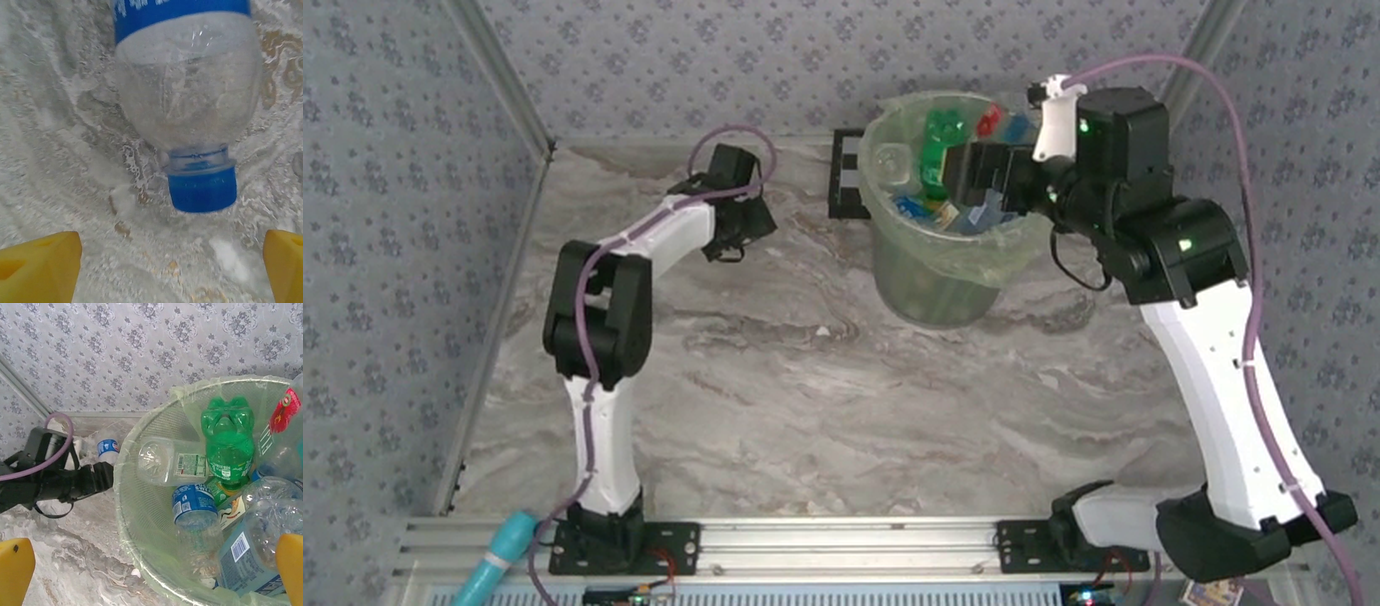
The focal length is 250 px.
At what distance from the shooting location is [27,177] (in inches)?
4.90

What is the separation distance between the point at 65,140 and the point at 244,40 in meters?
0.093

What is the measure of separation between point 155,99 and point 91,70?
54mm

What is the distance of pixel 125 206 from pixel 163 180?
2.4cm

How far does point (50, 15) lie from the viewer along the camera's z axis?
4.99 inches

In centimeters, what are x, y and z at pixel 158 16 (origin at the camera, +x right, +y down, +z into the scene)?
(0.2, -4.5, 8.2)

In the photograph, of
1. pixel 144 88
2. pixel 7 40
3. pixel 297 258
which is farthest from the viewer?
pixel 7 40

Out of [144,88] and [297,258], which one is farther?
[144,88]

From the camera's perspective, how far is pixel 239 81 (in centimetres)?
8.7

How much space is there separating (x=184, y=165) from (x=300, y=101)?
0.318 ft

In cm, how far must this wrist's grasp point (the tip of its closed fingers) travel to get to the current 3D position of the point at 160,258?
4.6

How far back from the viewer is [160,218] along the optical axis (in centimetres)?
13.3

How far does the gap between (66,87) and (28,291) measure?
0.094 m

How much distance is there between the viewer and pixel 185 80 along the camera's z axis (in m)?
0.086

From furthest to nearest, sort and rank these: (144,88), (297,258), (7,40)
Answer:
(7,40) > (144,88) > (297,258)

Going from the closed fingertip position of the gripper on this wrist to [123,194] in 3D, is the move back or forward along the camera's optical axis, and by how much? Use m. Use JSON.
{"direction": "forward", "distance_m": 0.038}

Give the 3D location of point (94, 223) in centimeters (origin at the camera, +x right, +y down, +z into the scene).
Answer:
(-2.9, 3.7, 12.8)

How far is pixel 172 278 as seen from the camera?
5.26 inches

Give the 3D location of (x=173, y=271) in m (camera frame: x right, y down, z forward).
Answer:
(0.012, 0.066, 0.134)

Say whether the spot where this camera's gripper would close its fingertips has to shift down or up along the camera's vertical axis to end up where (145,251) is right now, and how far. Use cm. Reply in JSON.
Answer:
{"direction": "down", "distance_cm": 1.8}

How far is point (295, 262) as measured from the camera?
0.068 meters

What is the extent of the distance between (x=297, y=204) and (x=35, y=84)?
0.528 ft

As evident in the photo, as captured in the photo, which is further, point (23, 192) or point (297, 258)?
point (23, 192)

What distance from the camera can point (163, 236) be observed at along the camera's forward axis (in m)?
0.133

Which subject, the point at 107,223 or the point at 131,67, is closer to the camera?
the point at 131,67

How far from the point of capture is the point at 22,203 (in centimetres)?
12.4

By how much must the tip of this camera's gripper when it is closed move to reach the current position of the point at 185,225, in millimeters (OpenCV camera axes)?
(11, 5, 42)
